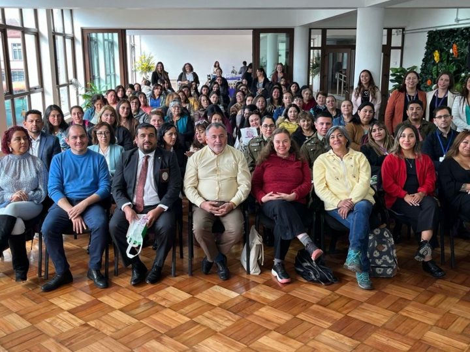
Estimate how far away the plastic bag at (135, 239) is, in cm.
338.9
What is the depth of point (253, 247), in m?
3.631
